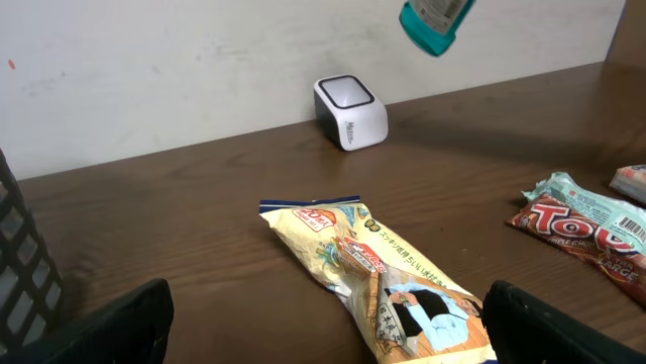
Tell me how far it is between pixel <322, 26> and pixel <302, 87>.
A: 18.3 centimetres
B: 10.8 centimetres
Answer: B
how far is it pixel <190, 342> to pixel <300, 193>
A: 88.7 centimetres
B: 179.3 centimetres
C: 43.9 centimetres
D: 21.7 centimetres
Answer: D
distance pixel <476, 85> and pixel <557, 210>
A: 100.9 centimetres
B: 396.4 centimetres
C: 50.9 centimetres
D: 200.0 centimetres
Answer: C
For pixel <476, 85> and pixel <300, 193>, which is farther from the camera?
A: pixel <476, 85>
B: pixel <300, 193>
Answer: A
